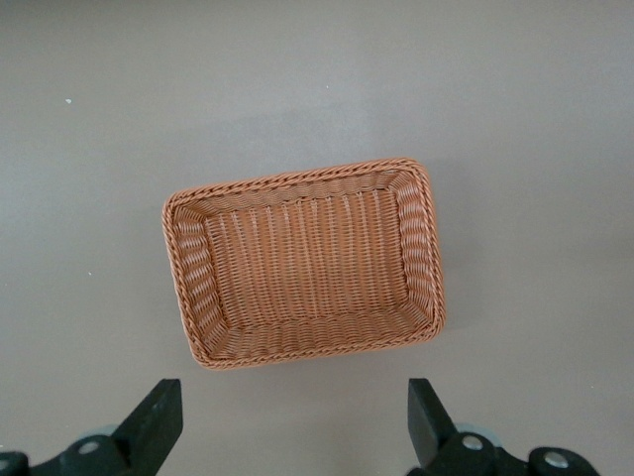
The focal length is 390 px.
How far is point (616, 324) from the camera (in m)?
0.568
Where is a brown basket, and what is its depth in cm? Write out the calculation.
Pixel: (313, 263)
Edges: (175, 283), (437, 246)
Apparent size = sqrt((437 - 175)^2 + (283 - 246)^2) = 265 px
True size ≈ 34.2 cm
Depth = focal length * true size / apparent size = 390 * 34.2 / 265 = 50.3 cm
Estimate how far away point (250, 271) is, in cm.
55.5
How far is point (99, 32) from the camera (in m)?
0.521
